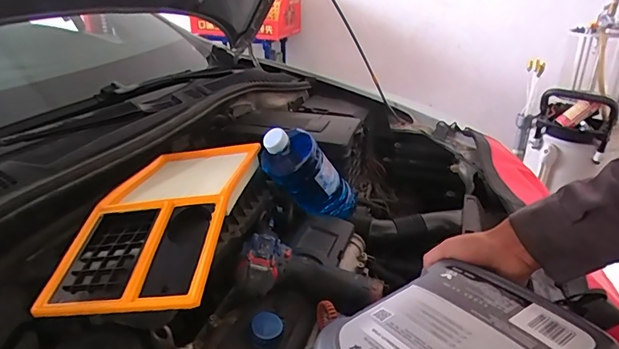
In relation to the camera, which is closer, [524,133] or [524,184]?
[524,184]

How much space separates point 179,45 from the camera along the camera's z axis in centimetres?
134.7

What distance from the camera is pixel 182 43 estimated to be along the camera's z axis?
54.45 inches

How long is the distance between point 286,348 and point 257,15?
1169 millimetres

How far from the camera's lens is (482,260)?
0.509 m

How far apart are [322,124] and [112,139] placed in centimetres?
52.0

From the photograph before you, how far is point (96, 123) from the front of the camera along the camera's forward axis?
2.459 feet

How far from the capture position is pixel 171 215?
542 mm

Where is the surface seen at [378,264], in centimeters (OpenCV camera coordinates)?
(14.3, 18.5, 87.1)

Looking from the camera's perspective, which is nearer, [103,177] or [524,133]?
[103,177]

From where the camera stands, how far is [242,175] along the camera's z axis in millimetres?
636

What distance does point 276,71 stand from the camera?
139.7cm

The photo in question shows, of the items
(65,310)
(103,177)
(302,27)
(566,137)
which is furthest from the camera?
(302,27)

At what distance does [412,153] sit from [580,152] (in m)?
0.957

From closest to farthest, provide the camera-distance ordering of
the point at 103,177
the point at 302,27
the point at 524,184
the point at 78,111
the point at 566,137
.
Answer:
the point at 103,177
the point at 78,111
the point at 524,184
the point at 566,137
the point at 302,27

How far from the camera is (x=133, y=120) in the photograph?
0.795m

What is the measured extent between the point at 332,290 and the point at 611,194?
1.125 ft

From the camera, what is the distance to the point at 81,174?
0.614 metres

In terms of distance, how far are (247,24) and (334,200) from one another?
0.853 m

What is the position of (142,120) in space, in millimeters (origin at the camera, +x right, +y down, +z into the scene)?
(-315, -101, 797)

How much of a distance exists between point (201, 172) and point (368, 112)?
2.239 feet

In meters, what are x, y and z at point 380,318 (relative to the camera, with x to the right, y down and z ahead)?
(0.073, 0.148, 0.438)

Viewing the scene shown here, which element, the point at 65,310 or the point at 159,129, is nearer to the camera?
the point at 65,310
